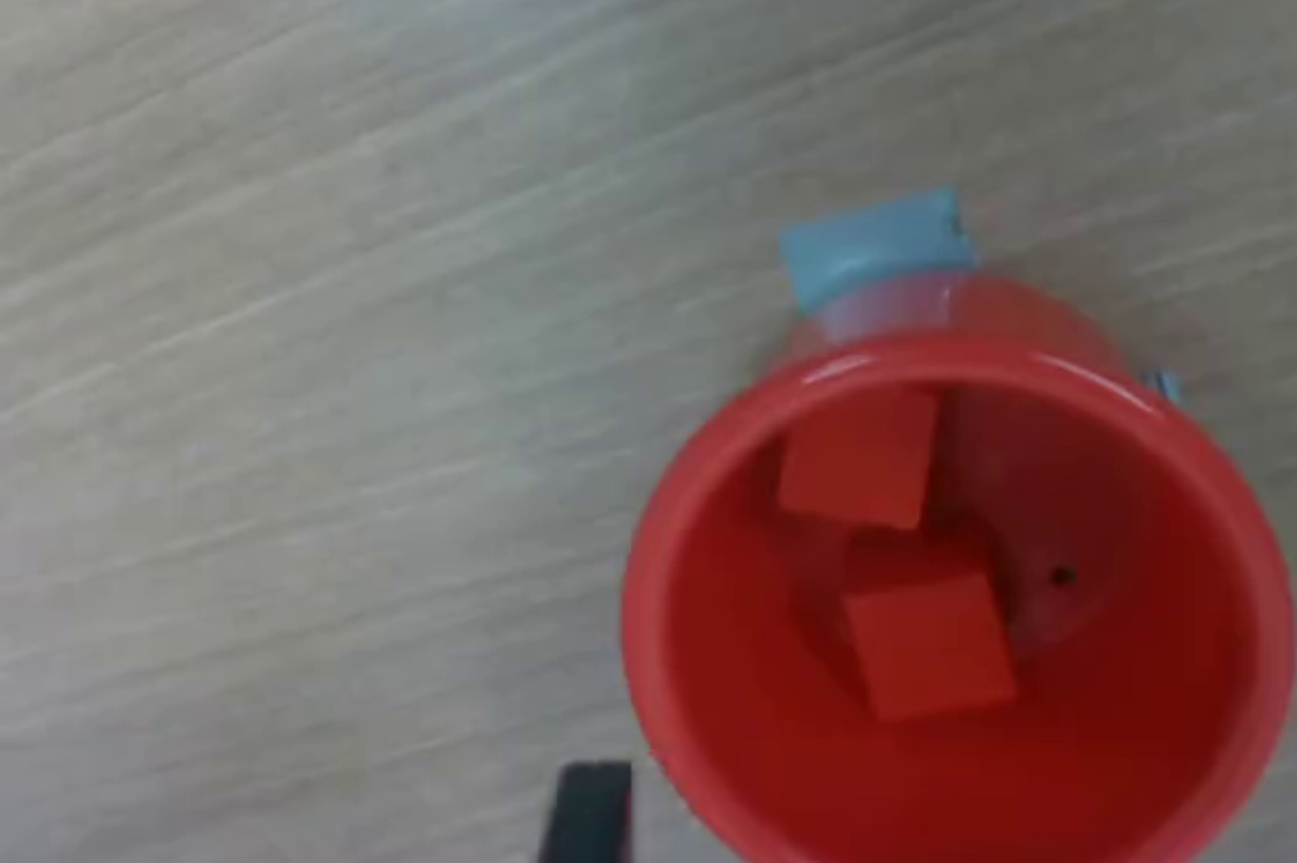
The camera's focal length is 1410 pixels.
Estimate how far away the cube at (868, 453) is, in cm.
25.3
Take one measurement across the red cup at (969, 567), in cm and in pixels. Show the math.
Actual size ≈ 9.0 cm
Endpoints: (629, 567), (1284, 567)
Size in pixels = 1284 - 629 = 655 px
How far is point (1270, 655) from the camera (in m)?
0.19
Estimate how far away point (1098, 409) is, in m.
0.19
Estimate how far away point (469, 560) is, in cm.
29.5
